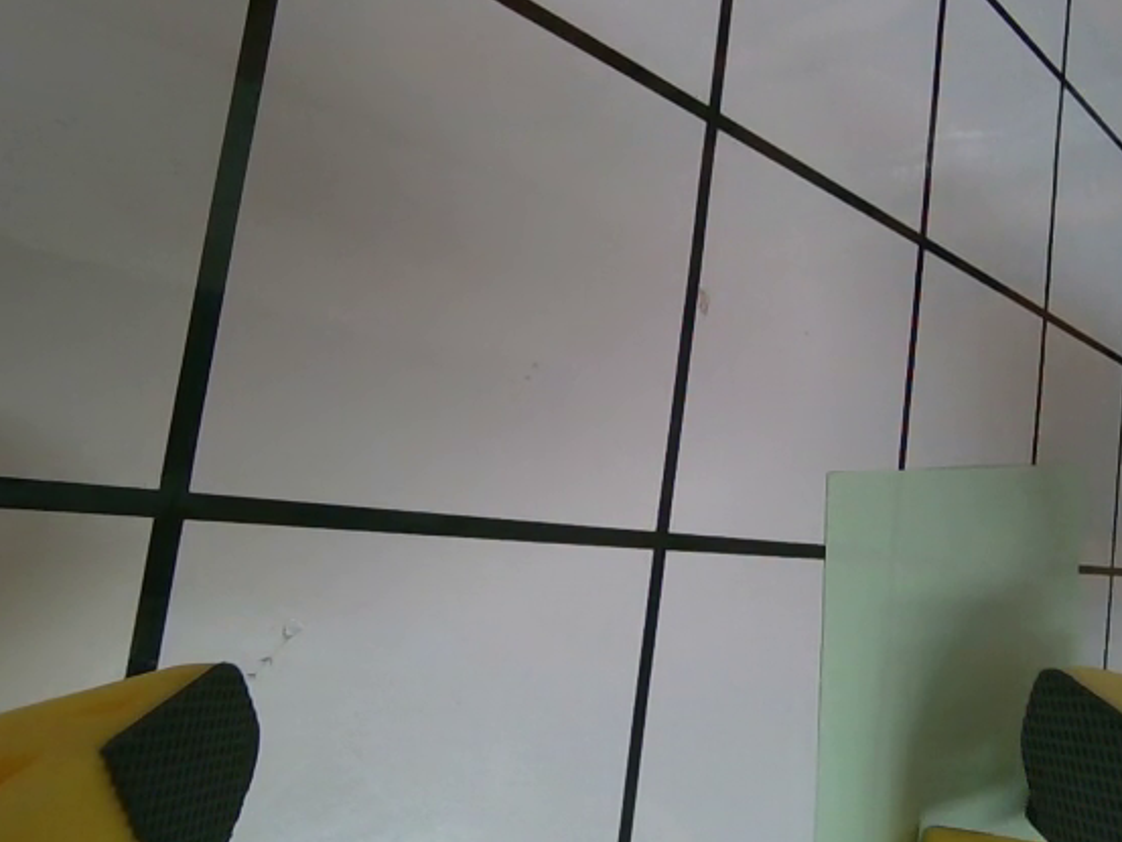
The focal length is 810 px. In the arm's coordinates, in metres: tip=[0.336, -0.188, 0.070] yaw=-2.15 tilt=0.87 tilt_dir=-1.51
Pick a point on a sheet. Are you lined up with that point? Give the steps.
Sheet: at (954, 672)
Spot straight below the gripper: (394, 612)
Gap right in the image ≈ 0.204 m
Gap up in the image ≈ -0.054 m
Image right, in the arm's axes = (cos(yaw), sin(yaw)) = (cos(-2.15), sin(-2.15)) = (-0.547, -0.837)
Image up, in the arm's axes = (-sin(yaw), cos(yaw)) = (0.837, -0.547)
Move = gap right × image right + gap up × image up = 0.204 × (-0.547, -0.837) + (-0.054) × (0.837, -0.547) = (-0.157, -0.141) m
Goal = tip + move = (0.336, -0.188) + (-0.157, -0.141) = (0.179, -0.329) m
Distance to move = √((-0.157)² + (-0.141)²) = 0.211 m
Lined up (within 0.02 m)? 0.211 ≥ 0.02, so no
